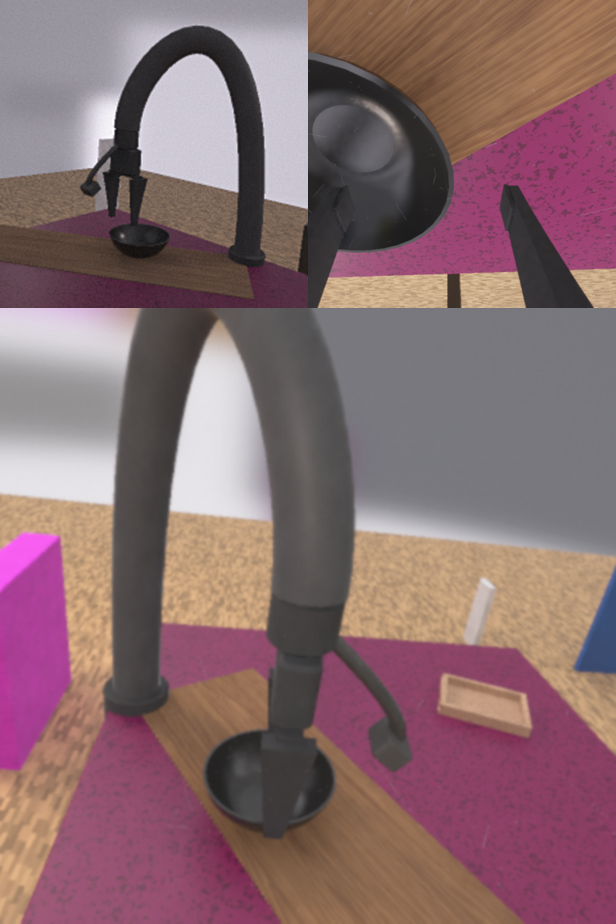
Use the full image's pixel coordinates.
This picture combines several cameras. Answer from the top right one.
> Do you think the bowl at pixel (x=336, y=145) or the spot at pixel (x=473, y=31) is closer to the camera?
The spot at pixel (x=473, y=31) is nearer.
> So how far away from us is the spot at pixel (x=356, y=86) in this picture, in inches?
Roughly 5.3 in from the viewpoint.
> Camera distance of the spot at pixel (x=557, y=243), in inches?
The depth is 10.4 in.
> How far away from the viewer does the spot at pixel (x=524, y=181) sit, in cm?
Roughly 20.6 cm from the viewpoint.
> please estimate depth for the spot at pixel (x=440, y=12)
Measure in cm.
Roughly 12.5 cm.
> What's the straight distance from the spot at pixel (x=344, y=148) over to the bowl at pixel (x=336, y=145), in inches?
Approximately 0.2 in.
